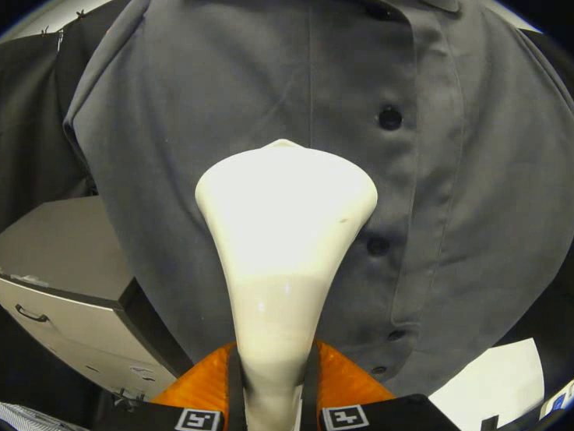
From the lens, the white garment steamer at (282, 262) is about 4 inches away.
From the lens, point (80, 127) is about 6 inches away.
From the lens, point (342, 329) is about 8 inches away.
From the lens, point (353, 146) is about 6 inches away.
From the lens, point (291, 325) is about 4 inches away.
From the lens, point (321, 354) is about 4 inches away.
